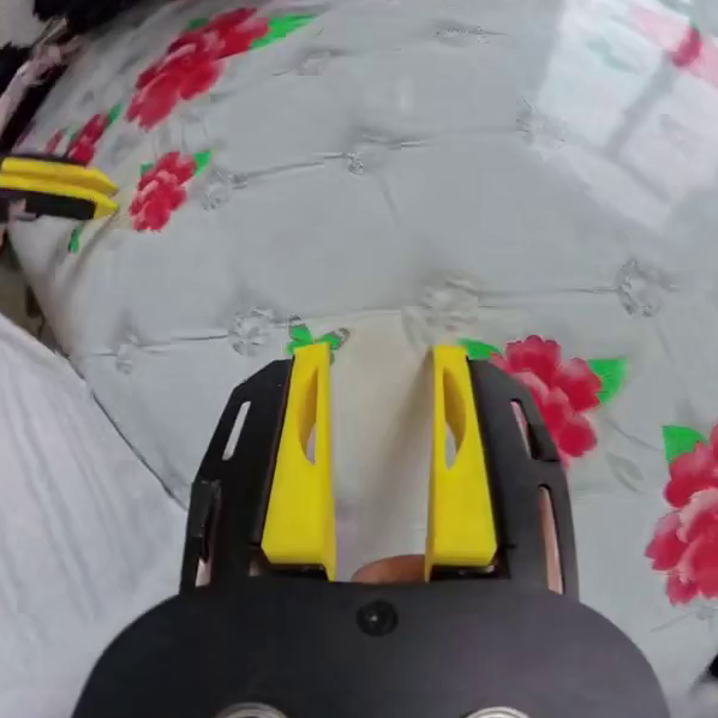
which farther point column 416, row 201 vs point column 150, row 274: Point column 150, row 274
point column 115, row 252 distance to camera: 10.0 inches
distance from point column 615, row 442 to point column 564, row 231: 4.8 inches
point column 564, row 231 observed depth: 6.4 inches
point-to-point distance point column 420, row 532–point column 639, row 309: 6.9 inches
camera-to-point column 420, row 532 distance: 6.8 inches
